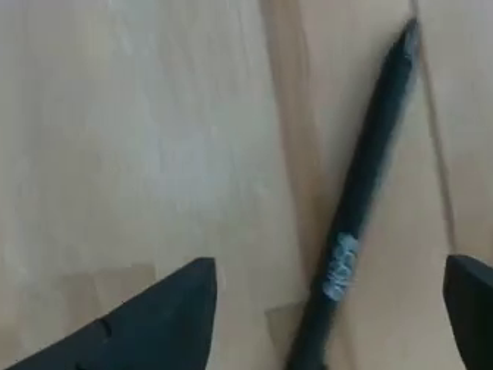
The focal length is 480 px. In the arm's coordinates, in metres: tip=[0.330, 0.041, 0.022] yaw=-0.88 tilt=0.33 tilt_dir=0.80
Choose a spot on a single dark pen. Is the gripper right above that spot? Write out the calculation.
Single dark pen: at (352, 245)
Going straight down, the gripper lands at: (338, 264)
Error right in the picture: about 0.004 m
Error up in the picture: about 0.005 m
Picture right, in the arm's axes = (cos(yaw), sin(yaw)) = (cos(-0.88), sin(-0.88)) = (0.637, -0.771)
Picture up, in the arm's axes = (-sin(yaw), cos(yaw)) = (0.771, 0.637)
Move = error right * picture right + error up * picture up = 0.004 * (0.637, -0.771) + 0.005 * (0.771, 0.637) = (0.006, 0.000) m
Target = tip + move = (0.330, 0.041) + (0.006, 0.000) = (0.336, 0.041) m
Distance to move = sqrt(0.006^2 + 0.000^2) = 0.006 m
Lined up (within 0.02 m)? 0.006 < 0.02, so yes
